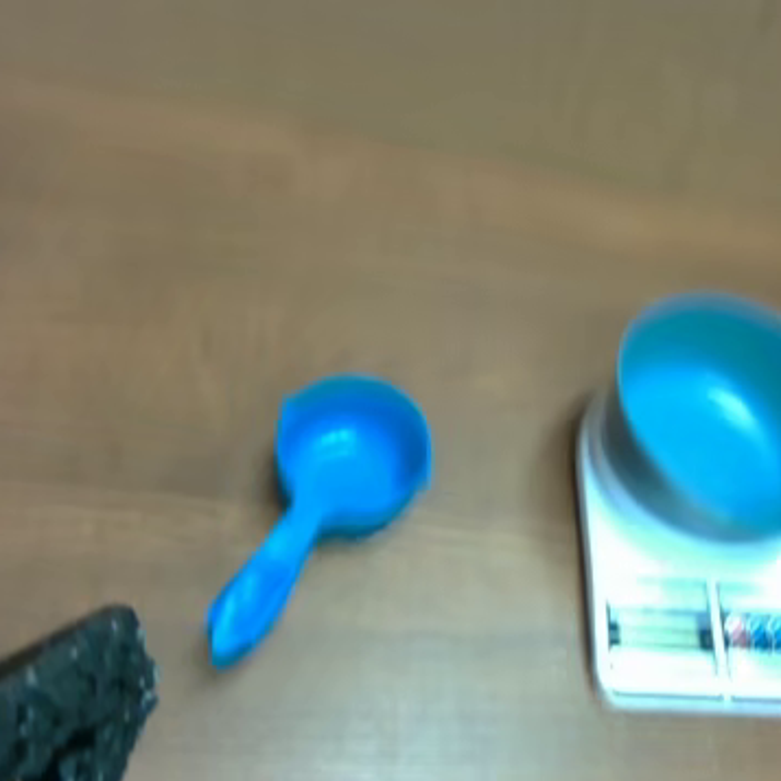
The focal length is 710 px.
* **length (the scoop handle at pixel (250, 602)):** 0.083 m
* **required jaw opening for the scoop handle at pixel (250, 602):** 0.027 m
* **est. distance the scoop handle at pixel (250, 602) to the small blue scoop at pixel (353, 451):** 0.126 m
